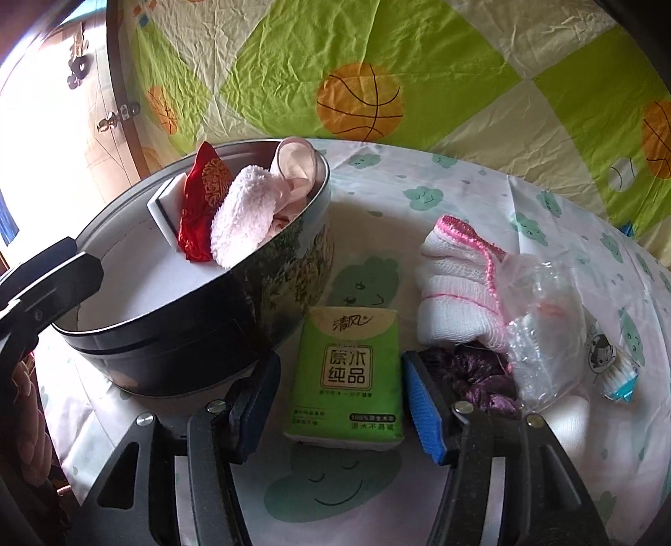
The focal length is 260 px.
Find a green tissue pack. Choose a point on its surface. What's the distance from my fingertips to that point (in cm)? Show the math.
Where the fingertips would meet: pixel (340, 360), depth ≈ 12.9 cm
Green tissue pack: pixel (346, 400), depth ≈ 9.9 cm
Forward = object depth - fingertip depth = 9.9 - 12.9 = -3.0 cm
Right of the fingertips ≈ 0.2 cm
Down from the fingertips ≈ 0.9 cm
Straight-line distance = √(forward² + right² + down²) = √((-3.0)² + 0.2² + 0.9²) = 3.1 cm
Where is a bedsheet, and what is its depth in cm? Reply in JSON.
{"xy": [390, 194], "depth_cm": 27.0}
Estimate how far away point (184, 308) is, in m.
0.090
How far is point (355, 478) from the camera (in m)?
0.097
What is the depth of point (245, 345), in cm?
12.8
